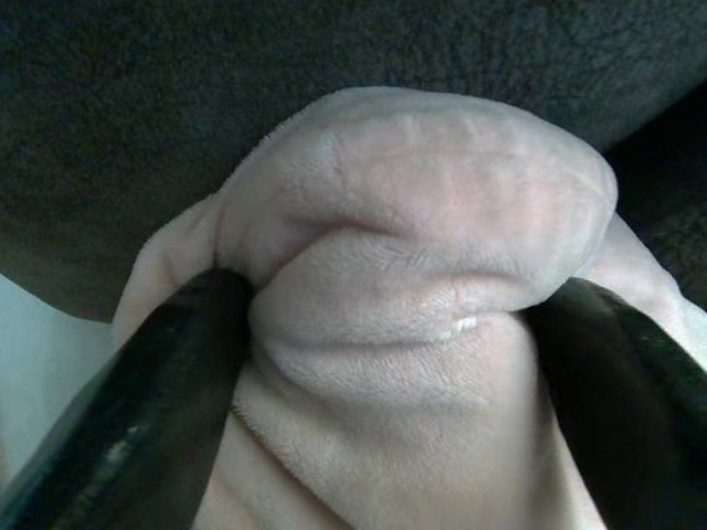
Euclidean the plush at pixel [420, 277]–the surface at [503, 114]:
33 millimetres.
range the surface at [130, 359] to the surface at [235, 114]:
54 millimetres.
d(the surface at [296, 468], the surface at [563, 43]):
91 millimetres.
